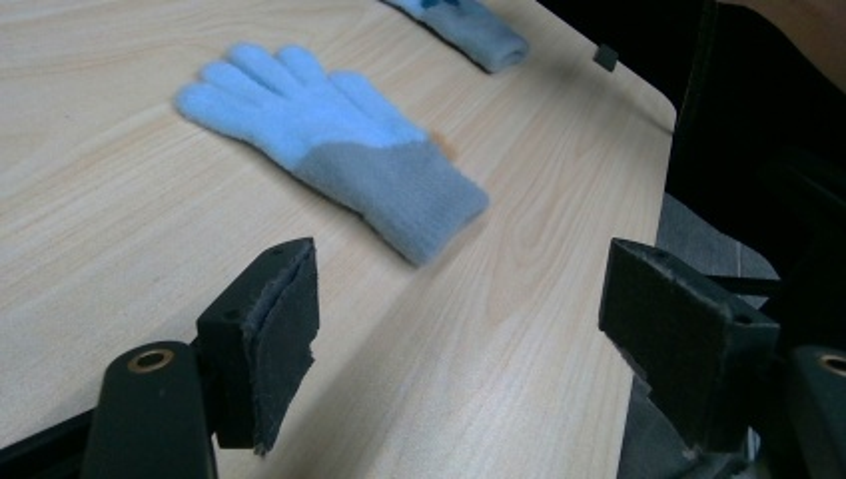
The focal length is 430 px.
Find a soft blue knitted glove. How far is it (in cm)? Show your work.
Pixel: (316, 116)
Edge pixels: (220, 62), (467, 220)
Apparent size = √((467 − 220)² + (220 − 62)²) = 293 px
True size ≈ 13.1 cm
Distance from the camera = focal length × true size / apparent size = 430 × 13.1 / 293 = 19.2 cm
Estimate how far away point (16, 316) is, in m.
0.116
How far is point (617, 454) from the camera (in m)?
0.164
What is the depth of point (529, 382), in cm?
16.8
